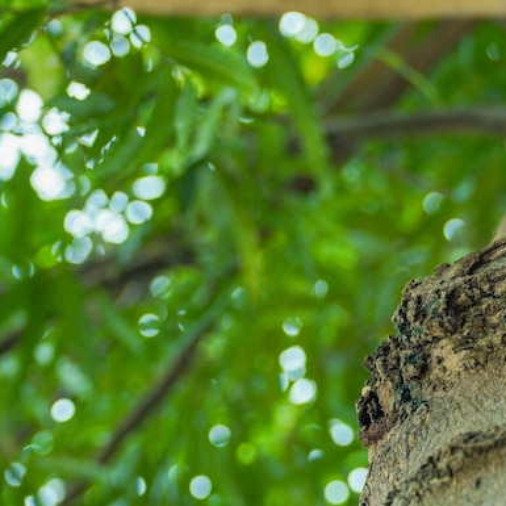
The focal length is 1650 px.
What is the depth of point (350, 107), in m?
1.821
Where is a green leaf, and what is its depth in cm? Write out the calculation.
Position in the image: (300, 109)
Endpoints: (270, 24), (331, 191)
Apparent size = sqrt((331 - 270)^2 + (191 - 24)^2) = 178 px
True size: about 14.5 cm
Distance from the camera = focal length * true size / apparent size = 1650 * 14.5 / 178 = 134.4 cm
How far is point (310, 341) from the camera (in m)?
1.706
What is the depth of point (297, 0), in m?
1.247
